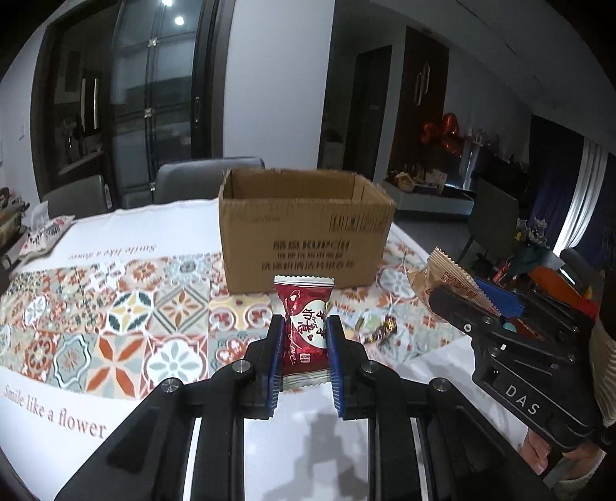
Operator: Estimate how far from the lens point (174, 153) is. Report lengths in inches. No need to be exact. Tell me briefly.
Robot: Relative to the camera, point (174, 153) sits at a depth of 48 inches.
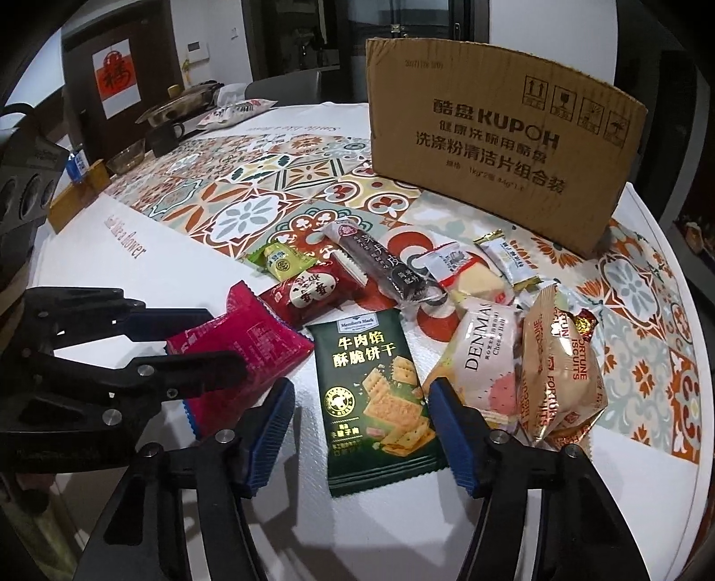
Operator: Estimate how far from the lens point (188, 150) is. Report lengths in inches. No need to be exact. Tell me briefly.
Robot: Relative to the camera, point (188, 150) sits at a depth of 19 inches.
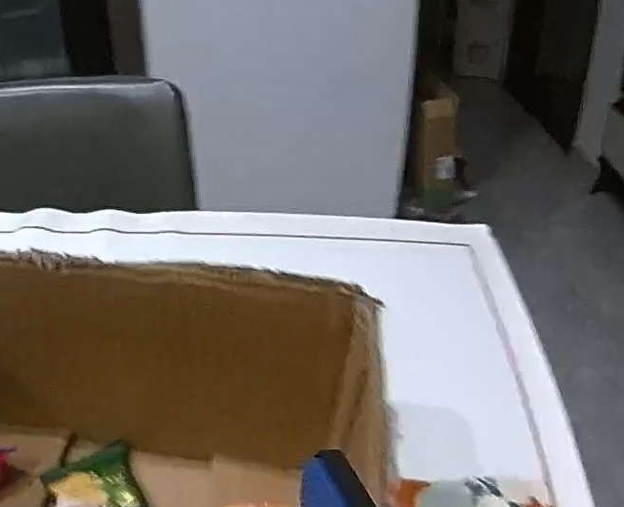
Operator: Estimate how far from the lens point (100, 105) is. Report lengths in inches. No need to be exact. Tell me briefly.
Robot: Relative to the camera, point (100, 105) sits at a depth of 23 inches.
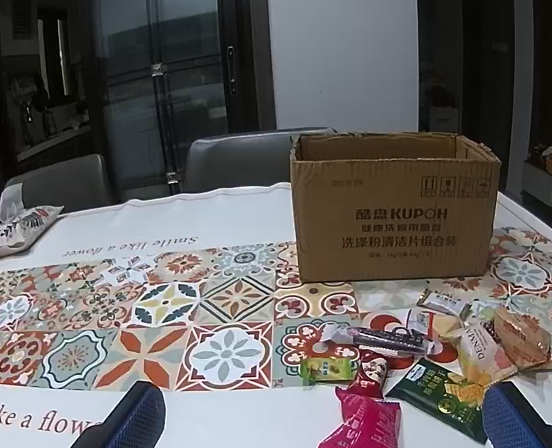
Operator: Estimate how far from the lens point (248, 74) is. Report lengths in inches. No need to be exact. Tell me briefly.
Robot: Relative to the camera, point (248, 74) sits at a depth of 61 inches.
